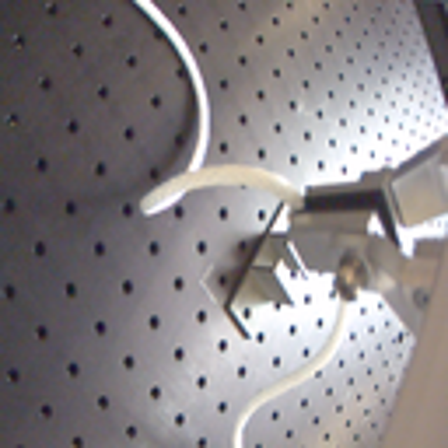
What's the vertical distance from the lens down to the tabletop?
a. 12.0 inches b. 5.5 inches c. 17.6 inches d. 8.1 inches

d. 8.1 inches

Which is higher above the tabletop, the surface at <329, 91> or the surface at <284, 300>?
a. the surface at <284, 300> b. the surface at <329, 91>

a. the surface at <284, 300>

